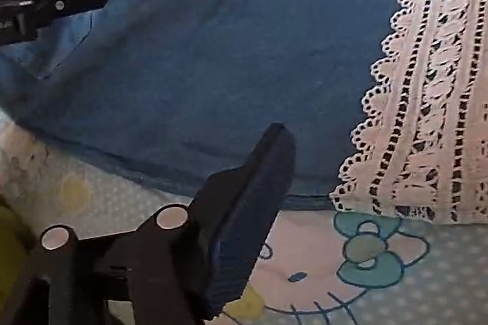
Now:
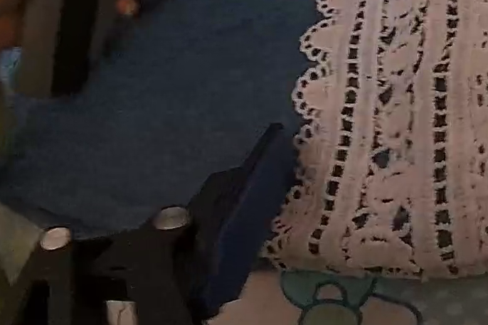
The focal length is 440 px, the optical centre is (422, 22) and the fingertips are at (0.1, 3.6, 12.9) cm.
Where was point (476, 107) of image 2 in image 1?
[482, 120]
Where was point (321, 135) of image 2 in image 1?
[380, 126]
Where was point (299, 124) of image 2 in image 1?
[364, 118]
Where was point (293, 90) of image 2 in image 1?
[362, 98]
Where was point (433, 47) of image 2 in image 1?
[460, 85]
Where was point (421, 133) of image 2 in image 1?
[448, 130]
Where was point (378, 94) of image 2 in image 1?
[420, 109]
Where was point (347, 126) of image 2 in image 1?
[399, 123]
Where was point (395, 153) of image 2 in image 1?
[428, 143]
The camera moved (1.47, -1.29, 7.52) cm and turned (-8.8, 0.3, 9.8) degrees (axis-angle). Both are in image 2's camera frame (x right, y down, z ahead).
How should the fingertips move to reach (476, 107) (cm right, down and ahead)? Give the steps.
Same point in image 1: (482, 120)
Lens distortion: small
With the camera's turn undone = (482, 120) rotated by (8.8, -0.3, -9.8) degrees = (488, 40)
Parallax in y = 40 - 107 = -67 px
Pixels from centre = 40 - 22 = 18 px
Depth = (focal length × move down - pixels from centre × move ahead) / parallax = (440 × (-1.29) - 18 × 7.52) / (-67) = (-567.6 - 135.36) / (-67) = -702.96 / (-67) = 10.5 cm
Right of the camera = (x - centre x) × depth / focal length = (476 - 422) × 10.5 / 440 = 1.3 cm
Down from the camera = (y - centre y) × depth / focal length = (107 - 22) × 10.5 / 440 = 2.0 cm
From the fingertips = (right, down, depth) - fingertips = (1.3, 2.0, 10.5) - (0.1, 3.6, 12.9) = (1.2, -1.6, -2.4) cm
Is that point where the fingertips would close? no
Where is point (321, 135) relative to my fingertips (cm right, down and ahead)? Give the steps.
Same point in image 1: (380, 126)
Lens distortion: small
With the camera's turn undone = (380, 126) rotated by (8.8, -0.3, -9.8) degrees = (391, 63)
Parallax in y = 63 - 135 = -72 px
Pixels from centre = 63 - 22 = 41 px
Depth = (focal length × move down - pixels from centre × move ahead) / parallax = (440 × (-1.29) - 41 × 7.52) / (-72) = (-567.6 - 308.32) / (-72) = -875.92 / (-72) = 12.2 cm
Right of the camera ≈ -2.9 cm
Down from the camera ≈ 3.3 cm
From the fingertips = (right, down, depth) - fingertips = (-2.9, 3.3, 12.2) - (0.1, 3.6, 12.9) = (-3.0, -0.3, -0.7) cm
Is that point where the fingertips would close? maybe
